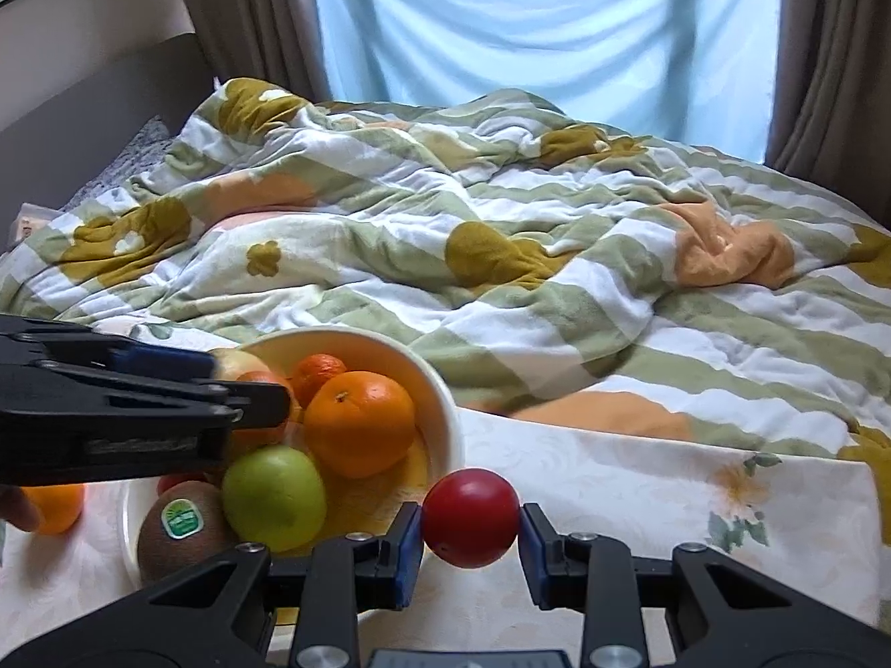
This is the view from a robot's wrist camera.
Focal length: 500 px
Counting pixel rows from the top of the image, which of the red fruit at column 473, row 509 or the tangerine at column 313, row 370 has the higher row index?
The red fruit.
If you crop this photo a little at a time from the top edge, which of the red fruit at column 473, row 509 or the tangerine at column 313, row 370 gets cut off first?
The tangerine.
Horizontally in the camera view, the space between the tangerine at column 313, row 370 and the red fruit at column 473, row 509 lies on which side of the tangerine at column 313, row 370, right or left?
Right.
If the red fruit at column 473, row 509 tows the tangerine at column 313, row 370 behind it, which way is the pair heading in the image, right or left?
Right.
